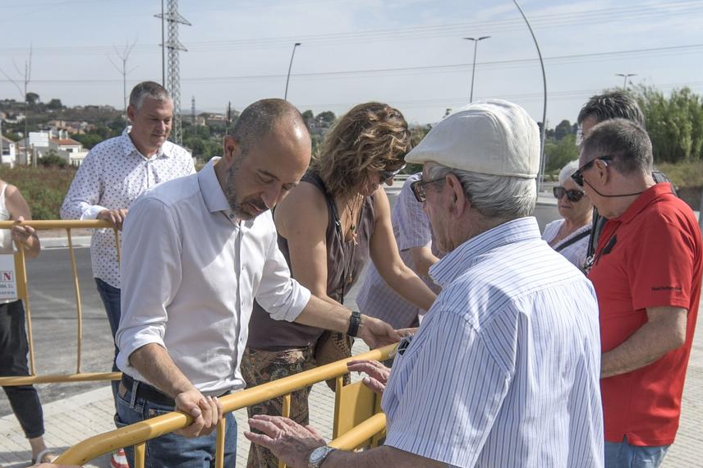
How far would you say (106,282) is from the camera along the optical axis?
195 inches

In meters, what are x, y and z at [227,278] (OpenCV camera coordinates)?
(-0.40, 0.15, 2.71)

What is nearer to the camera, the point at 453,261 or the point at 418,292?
the point at 453,261

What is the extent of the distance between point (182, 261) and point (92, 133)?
83263mm

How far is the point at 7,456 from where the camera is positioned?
16.3ft

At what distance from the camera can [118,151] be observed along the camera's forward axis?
5.49m

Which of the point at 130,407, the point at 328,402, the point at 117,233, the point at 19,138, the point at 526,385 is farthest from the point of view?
the point at 19,138

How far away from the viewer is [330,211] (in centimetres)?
342

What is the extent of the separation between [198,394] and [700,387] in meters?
5.85

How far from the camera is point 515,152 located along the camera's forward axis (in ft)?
6.06

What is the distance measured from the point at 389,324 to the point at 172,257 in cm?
144

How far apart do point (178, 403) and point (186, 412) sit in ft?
0.13

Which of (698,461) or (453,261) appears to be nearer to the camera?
(453,261)

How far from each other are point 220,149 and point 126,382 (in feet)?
2.80

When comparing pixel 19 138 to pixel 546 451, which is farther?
pixel 19 138

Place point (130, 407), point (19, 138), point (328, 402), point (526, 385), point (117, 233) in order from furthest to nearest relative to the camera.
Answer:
point (19, 138), point (328, 402), point (117, 233), point (130, 407), point (526, 385)

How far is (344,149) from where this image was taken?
11.1 ft

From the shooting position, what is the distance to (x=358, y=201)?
3573 mm

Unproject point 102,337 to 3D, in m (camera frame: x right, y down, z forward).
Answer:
(-2.59, 1.09, 8.52)

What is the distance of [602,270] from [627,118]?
930 mm

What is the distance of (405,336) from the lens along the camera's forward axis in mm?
3014

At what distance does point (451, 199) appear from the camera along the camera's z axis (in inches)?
74.9

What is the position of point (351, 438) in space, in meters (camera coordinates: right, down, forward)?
(0.00, 0.58, 2.29)
